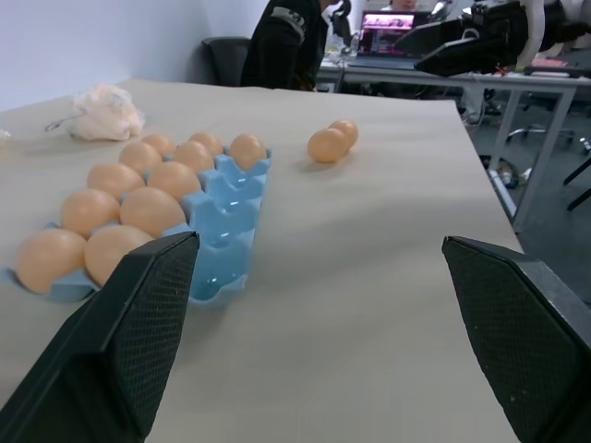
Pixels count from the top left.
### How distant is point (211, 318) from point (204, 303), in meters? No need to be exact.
Close to 0.03 m.

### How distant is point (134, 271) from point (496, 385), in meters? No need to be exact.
Close to 0.08 m.

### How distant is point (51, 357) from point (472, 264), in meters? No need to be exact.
Close to 0.09 m.

